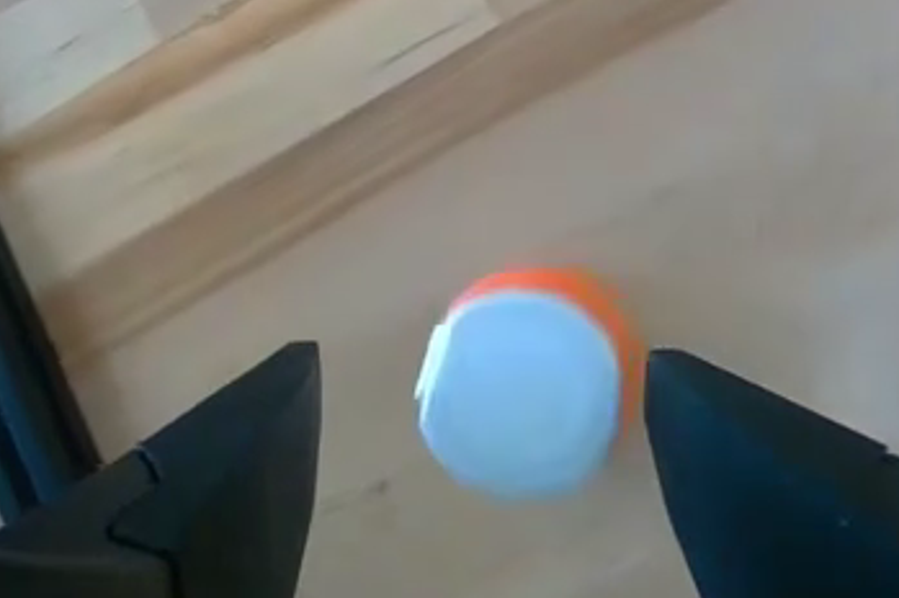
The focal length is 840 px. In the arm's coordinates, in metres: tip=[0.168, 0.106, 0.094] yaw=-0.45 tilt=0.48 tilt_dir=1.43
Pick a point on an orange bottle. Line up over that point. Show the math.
Orange bottle: at (529, 382)
Spot straight below the gripper: (486, 380)
Offset right in the picture ≈ 0.006 m
Offset up in the picture ≈ -0.001 m
Picture right, in the arm's axes = (cos(yaw), sin(yaw)) = (cos(-0.45), sin(-0.45)) = (0.900, -0.435)
Picture up, in the arm's axes = (-sin(yaw), cos(yaw)) = (0.435, 0.900)
Move = offset right × picture right + offset up × picture up = 0.006 × (0.900, -0.435) + (-0.001) × (0.435, 0.900) = (0.005, -0.004) m
Goal = tip + move = (0.168, 0.106) + (0.005, -0.004) = (0.173, 0.102) m
Length of the move = √(0.005² + (-0.004)²) = 0.006 m
Lined up already (within 0.02 m)? 0.006 < 0.02, so yes
